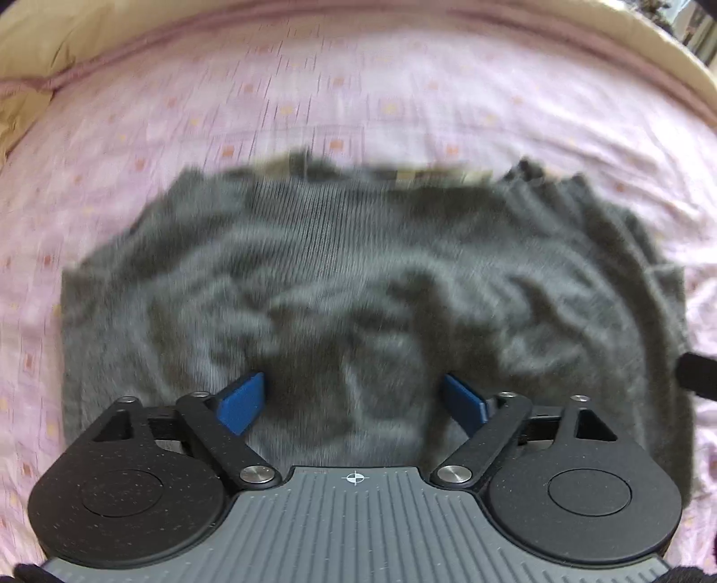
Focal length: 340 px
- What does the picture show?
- A grey knit garment lies on a pink patterned sheet, with a black and grey gripper with blue pads in front of it.
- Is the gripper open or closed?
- It is open.
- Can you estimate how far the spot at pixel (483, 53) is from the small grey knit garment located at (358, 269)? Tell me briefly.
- Estimated: 31.7 centimeters.
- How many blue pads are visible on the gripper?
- Two
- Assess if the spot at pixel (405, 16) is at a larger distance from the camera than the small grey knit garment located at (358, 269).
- Yes.
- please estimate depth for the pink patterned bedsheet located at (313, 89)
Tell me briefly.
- 24.6 centimeters.
